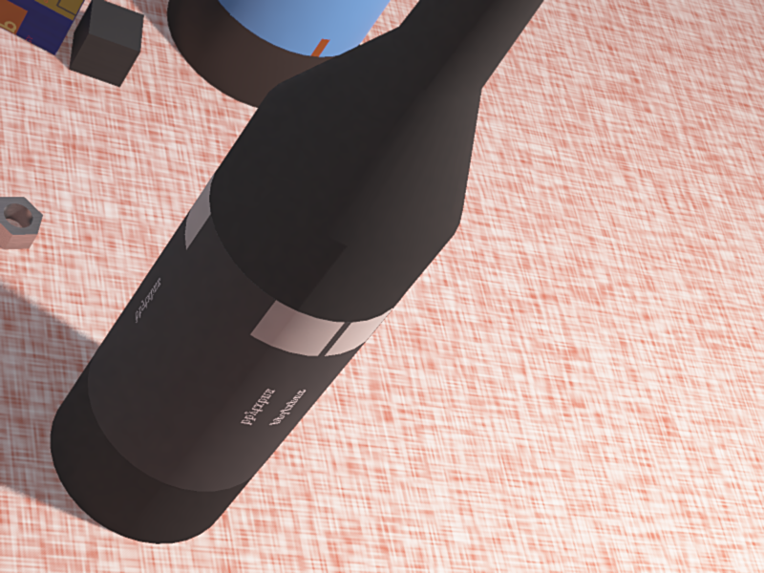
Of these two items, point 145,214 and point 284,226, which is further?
point 145,214

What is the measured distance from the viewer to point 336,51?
88.3 cm

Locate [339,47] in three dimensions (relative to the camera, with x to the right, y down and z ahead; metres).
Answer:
(-0.020, -0.110, 0.881)

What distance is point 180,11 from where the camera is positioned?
2.931 ft

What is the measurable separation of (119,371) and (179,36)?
26.1 cm

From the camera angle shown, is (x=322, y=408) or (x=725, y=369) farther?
(x=725, y=369)

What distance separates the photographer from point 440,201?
60.1 cm

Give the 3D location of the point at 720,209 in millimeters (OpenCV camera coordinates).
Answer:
(182, -41, 1031)

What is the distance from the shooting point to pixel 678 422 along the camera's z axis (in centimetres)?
91.2

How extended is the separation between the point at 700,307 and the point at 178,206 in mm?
288

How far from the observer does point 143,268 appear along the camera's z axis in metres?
0.806

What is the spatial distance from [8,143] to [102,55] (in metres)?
0.066

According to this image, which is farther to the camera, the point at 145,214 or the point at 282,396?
the point at 145,214

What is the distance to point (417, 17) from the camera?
57.1 cm

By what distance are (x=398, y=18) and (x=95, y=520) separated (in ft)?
1.231

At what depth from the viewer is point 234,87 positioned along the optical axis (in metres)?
0.891

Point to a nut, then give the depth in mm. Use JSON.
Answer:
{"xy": [24, 218], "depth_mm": 784}

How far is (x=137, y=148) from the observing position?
0.847 meters
